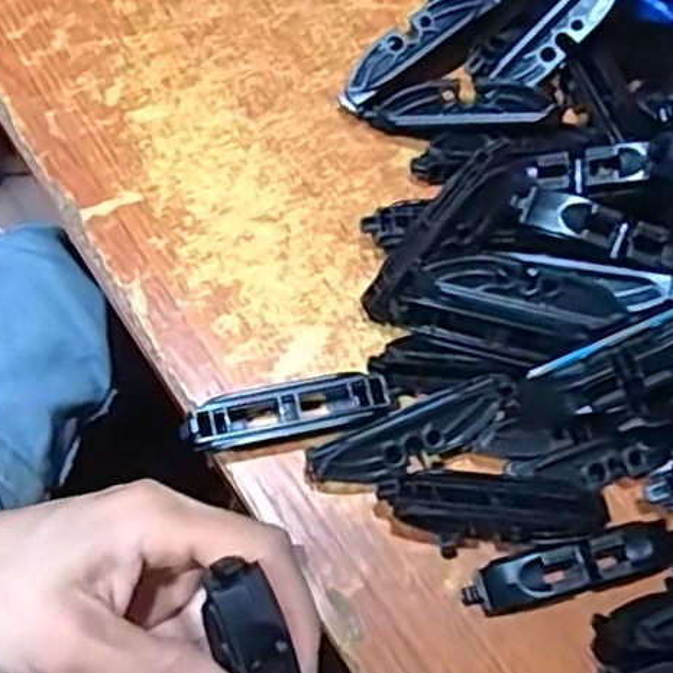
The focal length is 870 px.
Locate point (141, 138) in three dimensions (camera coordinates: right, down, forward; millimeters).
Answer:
(-85, -86, 374)

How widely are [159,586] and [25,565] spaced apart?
0.047 metres

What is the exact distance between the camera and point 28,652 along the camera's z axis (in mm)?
230

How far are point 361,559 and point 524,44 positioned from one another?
0.739ft

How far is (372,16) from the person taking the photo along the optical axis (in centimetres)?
40.9

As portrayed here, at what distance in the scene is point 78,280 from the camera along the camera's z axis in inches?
22.71

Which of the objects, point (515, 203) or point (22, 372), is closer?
point (515, 203)

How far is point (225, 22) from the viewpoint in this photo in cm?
39.9

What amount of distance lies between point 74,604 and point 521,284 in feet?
0.622

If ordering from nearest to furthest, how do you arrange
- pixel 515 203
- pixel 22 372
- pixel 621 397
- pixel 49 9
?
pixel 621 397 < pixel 515 203 < pixel 49 9 < pixel 22 372

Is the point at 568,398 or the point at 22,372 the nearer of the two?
the point at 568,398

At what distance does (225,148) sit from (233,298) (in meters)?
0.071

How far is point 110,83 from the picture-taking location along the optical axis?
38.3 cm

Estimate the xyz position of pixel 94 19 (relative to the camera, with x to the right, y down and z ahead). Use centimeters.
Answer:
(-11.0, -14.4, 39.2)

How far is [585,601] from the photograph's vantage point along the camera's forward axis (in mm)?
328

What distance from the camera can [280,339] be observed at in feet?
1.152

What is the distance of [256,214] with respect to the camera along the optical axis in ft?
1.211

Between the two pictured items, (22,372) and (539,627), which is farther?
(22,372)

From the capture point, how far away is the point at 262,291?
35.7cm

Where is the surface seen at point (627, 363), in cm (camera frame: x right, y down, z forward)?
(10.0, 1.0, 30.7)

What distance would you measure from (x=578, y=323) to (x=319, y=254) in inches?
4.30

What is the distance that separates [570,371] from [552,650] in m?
0.103

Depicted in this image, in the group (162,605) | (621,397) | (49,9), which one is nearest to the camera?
(162,605)
